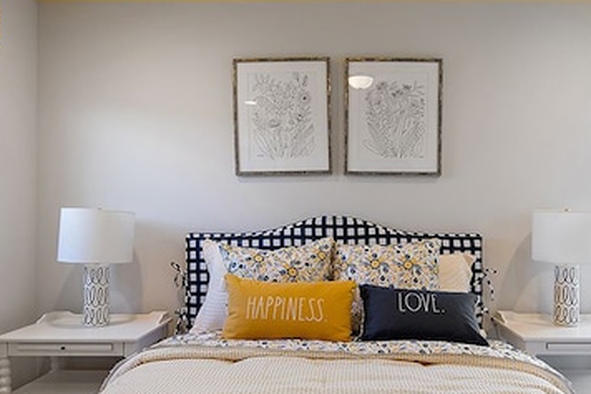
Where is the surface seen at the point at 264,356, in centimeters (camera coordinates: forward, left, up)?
(213, 11, -60)

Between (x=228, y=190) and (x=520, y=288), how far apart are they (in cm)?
170

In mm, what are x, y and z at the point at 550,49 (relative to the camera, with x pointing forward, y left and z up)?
(3142, -1403, 806)

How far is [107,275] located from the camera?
116 inches

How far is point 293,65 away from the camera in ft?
10.5

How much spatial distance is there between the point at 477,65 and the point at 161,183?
1852mm

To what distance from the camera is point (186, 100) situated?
3.26 m

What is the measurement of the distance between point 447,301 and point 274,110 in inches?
56.1

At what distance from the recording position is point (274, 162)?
317cm

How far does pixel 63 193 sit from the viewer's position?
129 inches

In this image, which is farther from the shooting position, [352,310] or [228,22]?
[228,22]

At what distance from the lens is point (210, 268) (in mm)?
2911

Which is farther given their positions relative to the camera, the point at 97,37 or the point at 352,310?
the point at 97,37

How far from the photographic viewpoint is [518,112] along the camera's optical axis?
10.3 ft

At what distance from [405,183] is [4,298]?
2139mm

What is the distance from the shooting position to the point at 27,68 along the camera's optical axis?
3.23 metres

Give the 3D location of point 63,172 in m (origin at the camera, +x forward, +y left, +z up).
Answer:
(3.29, 1.27, 0.13)

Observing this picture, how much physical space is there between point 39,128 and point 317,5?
168 centimetres

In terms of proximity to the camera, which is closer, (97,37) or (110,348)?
(110,348)

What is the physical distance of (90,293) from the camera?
2.87 metres

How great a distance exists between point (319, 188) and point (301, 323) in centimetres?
101
